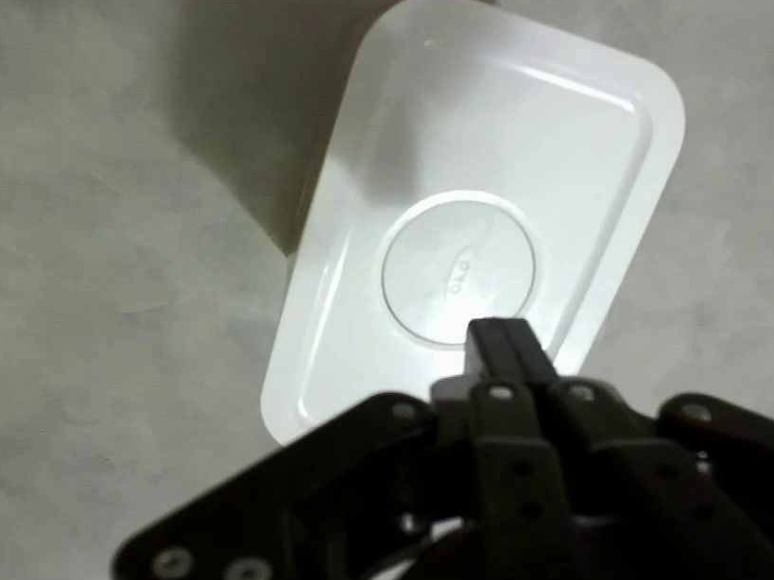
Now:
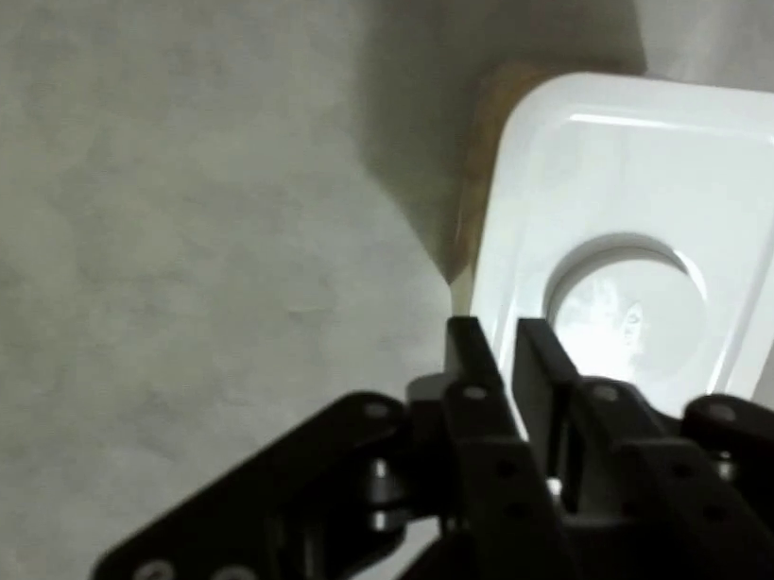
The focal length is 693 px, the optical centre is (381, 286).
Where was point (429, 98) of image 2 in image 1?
[237, 62]
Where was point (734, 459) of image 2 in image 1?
on the gripper
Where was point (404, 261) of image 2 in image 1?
[241, 242]
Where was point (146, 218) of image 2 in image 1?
out of view
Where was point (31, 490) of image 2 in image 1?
out of view
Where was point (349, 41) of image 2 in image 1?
[138, 6]
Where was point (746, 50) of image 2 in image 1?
out of view
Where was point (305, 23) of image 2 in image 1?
out of view
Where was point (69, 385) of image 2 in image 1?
out of view
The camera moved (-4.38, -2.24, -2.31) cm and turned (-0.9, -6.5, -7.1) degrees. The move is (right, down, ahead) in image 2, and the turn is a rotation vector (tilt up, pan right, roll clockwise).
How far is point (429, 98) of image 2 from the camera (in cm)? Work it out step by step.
Match in image 1: (237, 62)
Lens distortion: small
Corrected for the turn = (237, 62) rotated by (0.9, 6.5, 7.1) degrees = (346, 42)
Shift in x = 346 - 429 = -83 px
Pixels from centre = 346 - 381 = -35 px
Depth = (focal length × move right - pixels from centre × move ahead) / shift = (693 × (-4.38) - (-35) × (-2.31)) / (-83) = (-3035.34 - 80.85) / (-83) = -3116.19 / (-83) = 37.5 cm
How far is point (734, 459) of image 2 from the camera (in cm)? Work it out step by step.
Match in image 1: it moves with the camera, so can't triangulate
Depth by eye ≈ 11.4 cm
